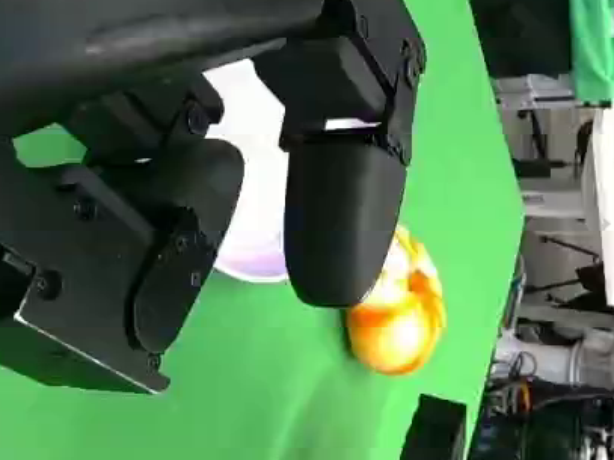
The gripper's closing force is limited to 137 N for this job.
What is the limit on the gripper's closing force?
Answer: 137 N
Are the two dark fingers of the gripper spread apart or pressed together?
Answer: Spread apart
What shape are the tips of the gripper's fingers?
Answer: The tips of the fingers are rounded.
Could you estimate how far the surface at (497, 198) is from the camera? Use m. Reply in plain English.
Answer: The estimated depth of the surface at (497, 198) from the camera is 0.692 metres.
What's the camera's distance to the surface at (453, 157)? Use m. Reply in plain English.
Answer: The scene depth at the surface at (453, 157) is 0.570 metres.
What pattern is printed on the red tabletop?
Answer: The tabletop is not red; it is green, and no printed pattern is visible on it.
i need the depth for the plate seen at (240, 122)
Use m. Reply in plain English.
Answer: The plate seen at (240, 122) appears at a camera distance of 0.304 metres.
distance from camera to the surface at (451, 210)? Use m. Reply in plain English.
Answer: Measured from the camera, the surface at (451, 210) is 0.570 metres away.
